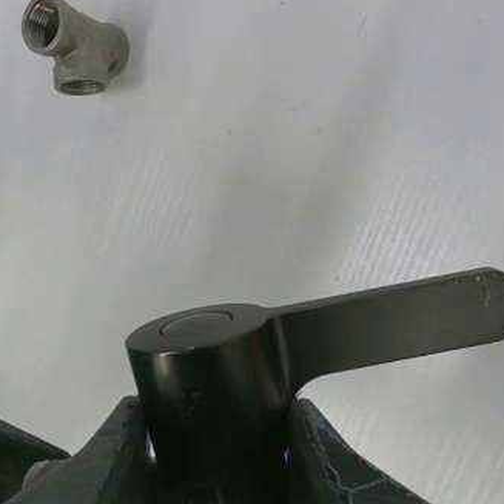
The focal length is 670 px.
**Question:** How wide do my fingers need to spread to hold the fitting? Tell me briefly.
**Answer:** A grasp on the fitting requires a jaw opening of about 31mm.

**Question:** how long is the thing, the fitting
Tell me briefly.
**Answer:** Along its longest axis, the fitting measures 49mm.

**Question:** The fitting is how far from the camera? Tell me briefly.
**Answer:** Measured from the camera, the fitting is 288mm away.

